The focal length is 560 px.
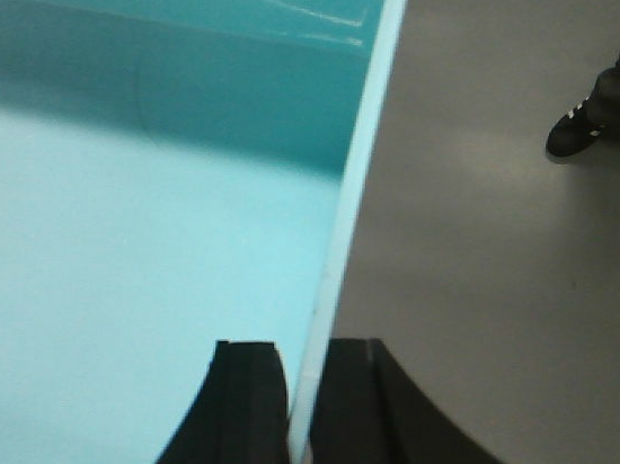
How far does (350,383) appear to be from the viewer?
0.323ft

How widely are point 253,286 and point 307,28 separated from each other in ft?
0.338

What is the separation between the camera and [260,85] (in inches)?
8.56

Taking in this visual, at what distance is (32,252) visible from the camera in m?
0.212

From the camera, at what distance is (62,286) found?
8.34 inches

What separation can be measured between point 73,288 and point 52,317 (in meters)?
0.014

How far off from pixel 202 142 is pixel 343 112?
0.056m

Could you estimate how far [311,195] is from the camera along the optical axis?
21.2cm

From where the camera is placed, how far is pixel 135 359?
21.1cm

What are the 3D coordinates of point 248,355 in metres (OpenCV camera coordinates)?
(-0.012, 0.024, 0.108)

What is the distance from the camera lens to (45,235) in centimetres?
21.2

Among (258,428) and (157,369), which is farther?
(157,369)

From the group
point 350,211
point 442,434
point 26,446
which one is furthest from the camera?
point 26,446

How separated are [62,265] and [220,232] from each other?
0.202 ft

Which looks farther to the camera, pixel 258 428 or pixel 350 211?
pixel 350 211

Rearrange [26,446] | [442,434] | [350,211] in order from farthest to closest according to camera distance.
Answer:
1. [26,446]
2. [350,211]
3. [442,434]

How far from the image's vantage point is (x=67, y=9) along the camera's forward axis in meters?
0.226

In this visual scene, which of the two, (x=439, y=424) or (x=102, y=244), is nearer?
(x=439, y=424)

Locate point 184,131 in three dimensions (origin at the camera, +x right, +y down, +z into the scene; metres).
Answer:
(-0.049, -0.039, 0.214)

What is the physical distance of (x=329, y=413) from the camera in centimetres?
9.3

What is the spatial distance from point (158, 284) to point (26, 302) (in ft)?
0.165

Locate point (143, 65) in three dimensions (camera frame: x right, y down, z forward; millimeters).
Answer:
(-66, -66, 219)

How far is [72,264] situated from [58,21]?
100mm
